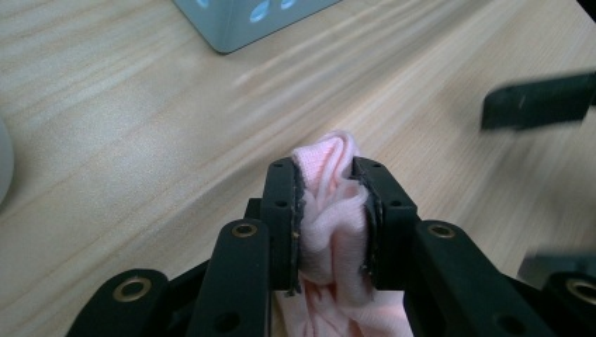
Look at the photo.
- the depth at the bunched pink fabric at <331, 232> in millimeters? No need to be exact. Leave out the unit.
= 82
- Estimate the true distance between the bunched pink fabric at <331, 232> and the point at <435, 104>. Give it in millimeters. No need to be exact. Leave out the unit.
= 112
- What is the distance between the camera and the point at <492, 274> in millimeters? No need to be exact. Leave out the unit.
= 55
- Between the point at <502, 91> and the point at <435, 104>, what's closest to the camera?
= point at <502, 91>
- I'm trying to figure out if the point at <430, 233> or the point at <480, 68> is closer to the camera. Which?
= point at <430, 233>
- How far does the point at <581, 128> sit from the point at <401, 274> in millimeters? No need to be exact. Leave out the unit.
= 215
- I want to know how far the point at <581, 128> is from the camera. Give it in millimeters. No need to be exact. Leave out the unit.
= 203
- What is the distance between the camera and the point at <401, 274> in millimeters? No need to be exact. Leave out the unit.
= 75
